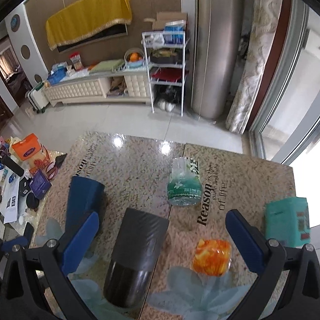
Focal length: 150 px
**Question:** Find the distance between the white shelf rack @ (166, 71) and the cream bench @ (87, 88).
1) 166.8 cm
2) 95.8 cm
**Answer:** 2

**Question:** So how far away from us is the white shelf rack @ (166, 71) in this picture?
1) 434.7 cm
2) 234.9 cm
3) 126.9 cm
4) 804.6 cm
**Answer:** 3

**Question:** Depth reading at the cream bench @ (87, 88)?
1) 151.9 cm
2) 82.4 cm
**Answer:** 1

